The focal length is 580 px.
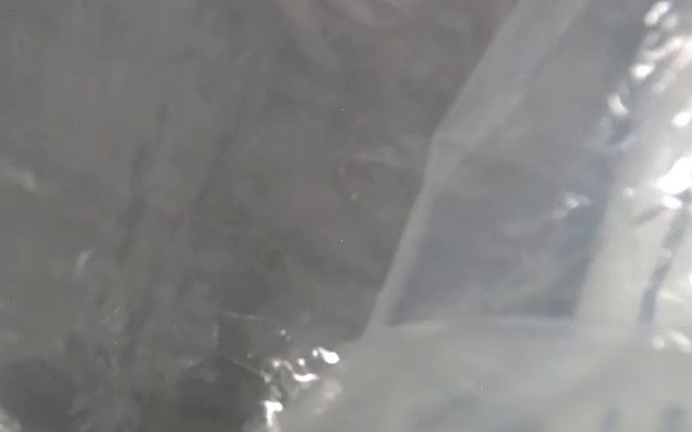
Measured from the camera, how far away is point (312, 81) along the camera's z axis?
8.8 centimetres

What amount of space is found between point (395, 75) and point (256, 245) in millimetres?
34

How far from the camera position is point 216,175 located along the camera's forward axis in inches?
3.45

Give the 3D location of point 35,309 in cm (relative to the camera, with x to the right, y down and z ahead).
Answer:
(-4.9, 1.4, 8.5)

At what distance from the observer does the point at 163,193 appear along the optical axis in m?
0.09

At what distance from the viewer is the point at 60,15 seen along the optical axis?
72 mm

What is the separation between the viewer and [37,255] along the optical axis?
0.265 ft

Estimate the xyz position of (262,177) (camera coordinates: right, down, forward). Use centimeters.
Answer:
(-1.4, -0.6, 9.1)

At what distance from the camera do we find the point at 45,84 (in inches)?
2.87

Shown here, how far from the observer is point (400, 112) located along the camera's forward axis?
0.315 ft

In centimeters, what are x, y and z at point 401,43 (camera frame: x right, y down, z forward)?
(0.7, -2.4, 9.1)

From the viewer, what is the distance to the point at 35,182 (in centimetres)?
7.6

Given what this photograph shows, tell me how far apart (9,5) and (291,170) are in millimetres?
46

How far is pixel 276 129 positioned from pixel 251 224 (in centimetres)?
1.6

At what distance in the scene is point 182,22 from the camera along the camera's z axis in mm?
78
